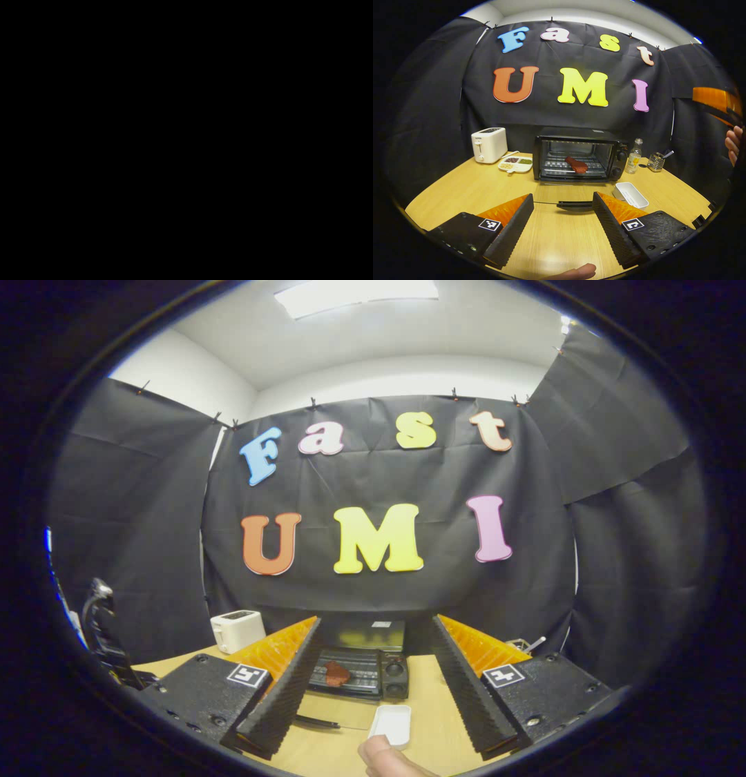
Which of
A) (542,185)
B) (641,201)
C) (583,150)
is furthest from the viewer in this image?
(583,150)

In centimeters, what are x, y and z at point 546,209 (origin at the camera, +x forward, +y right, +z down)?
(29.1, -3.8, 21.7)

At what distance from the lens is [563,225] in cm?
23.6

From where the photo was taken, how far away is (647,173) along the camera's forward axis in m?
0.474

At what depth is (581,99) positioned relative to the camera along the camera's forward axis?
72.3cm

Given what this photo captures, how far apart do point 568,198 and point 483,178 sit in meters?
0.333

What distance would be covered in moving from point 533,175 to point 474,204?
0.867 feet

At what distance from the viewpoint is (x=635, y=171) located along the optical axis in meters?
0.476

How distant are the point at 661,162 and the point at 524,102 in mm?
853

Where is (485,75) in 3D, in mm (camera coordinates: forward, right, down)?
(625, -504, -500)

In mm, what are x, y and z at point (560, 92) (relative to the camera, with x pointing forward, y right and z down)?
(709, 4, -324)

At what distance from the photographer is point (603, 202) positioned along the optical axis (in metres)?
0.108

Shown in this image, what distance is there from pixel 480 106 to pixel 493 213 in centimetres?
82.6

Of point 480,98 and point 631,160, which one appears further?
point 480,98

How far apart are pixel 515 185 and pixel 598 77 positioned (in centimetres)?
82.5

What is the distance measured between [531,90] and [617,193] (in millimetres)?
739

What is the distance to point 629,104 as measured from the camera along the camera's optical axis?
73.0 cm

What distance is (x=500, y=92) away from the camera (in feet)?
2.245

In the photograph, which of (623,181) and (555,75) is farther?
(555,75)

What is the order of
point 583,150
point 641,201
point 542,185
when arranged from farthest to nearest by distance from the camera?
1. point 583,150
2. point 542,185
3. point 641,201

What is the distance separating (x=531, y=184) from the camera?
16.10 inches

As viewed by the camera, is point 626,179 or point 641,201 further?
point 626,179

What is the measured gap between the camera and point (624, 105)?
2.403 feet
